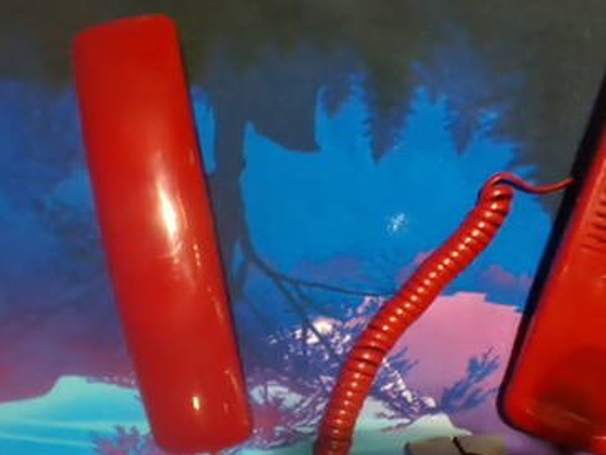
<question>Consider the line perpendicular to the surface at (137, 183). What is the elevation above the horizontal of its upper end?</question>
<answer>86 degrees</answer>
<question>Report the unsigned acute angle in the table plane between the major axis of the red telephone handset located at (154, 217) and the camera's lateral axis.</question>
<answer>79 degrees</answer>
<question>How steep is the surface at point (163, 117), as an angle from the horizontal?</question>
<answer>11 degrees</answer>
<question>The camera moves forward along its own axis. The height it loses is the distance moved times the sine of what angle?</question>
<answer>84 degrees</answer>
